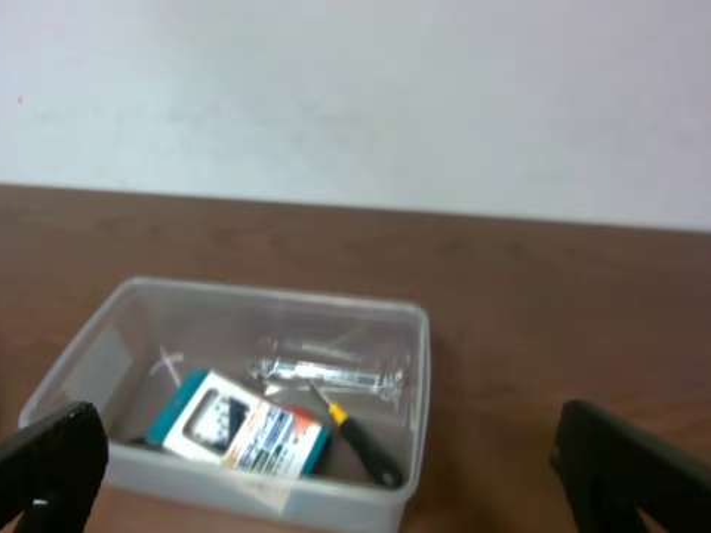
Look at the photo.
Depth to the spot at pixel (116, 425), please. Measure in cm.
46.1 cm.
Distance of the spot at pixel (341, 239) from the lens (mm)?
693 mm.
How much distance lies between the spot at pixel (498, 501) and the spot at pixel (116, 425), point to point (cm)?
36.2 cm.
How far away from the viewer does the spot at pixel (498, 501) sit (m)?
0.407 m.
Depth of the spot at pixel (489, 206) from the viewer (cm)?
71.7 cm.
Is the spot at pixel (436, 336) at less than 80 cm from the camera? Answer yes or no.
Yes.
